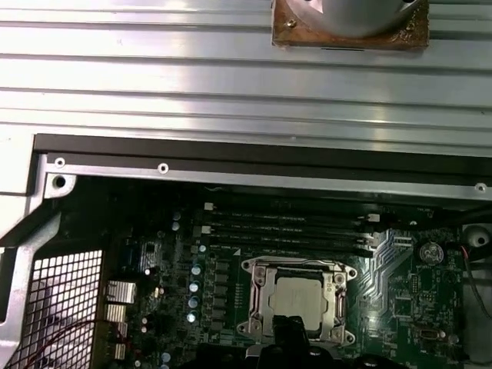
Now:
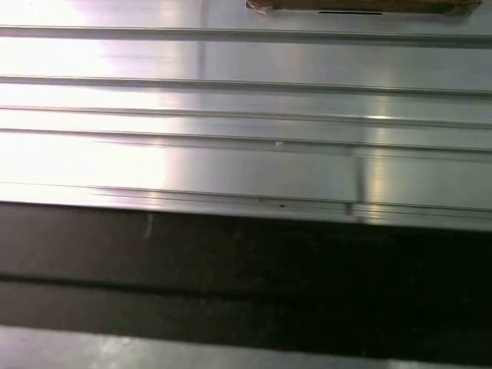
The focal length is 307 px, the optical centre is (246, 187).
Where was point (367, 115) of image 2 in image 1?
[353, 119]
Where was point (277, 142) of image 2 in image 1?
[291, 137]
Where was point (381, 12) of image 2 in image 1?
[363, 49]
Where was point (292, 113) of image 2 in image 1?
[302, 117]
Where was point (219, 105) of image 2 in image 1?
[253, 111]
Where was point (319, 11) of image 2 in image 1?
[321, 48]
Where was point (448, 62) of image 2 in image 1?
[408, 84]
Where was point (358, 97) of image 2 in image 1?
[347, 106]
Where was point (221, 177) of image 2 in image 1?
hidden
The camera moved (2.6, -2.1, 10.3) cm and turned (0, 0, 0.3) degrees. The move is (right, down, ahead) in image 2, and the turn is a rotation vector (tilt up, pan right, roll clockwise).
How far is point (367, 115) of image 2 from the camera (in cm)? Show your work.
In image 1: (353, 119)
Lens distortion: small
Without the rotation = (353, 119) rotated by (0, 0, -0.3) degrees = (353, 118)
Disparity in x = 353 − 367 = -14 px
Pixels from centre = 353 − 246 = 107 px
Depth = (focal length × move right − pixels from centre × move ahead) ÷ disparity = (307 × 2.6 − 107 × 10.3) ÷ (-14) = (798.2 − 1102.1) ÷ (-14) = -303.9 ÷ (-14) = 21.7 cm
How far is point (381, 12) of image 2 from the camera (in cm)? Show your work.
In image 1: (363, 49)
Lens distortion: small
Without the rotation = (363, 49) rotated by (0, 0, -0.3) degrees = (362, 48)
Disparity in y = 48 − 12 = 36 px
Pixels from centre = 48 − 187 = -139 px
Depth = (focal length × move down − pixels from centre × move ahead) ÷ disparity = (307 × (-2.1) − (-139) × 10.3) ÷ 36 = (-644.7 − (-1431.7)) ÷ 36 = 787 ÷ 36 = 21.9 cm
